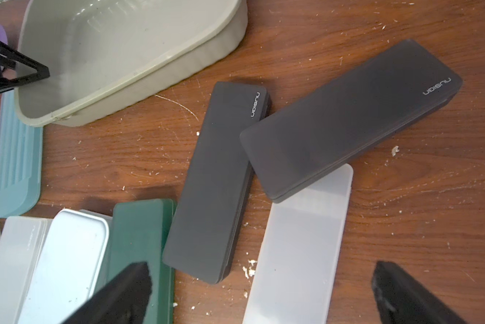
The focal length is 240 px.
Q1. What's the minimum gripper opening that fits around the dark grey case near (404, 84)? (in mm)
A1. 69 millimetres.

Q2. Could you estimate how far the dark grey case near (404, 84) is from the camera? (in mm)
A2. 217 millimetres.

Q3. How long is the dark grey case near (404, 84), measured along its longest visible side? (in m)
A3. 0.189 metres.

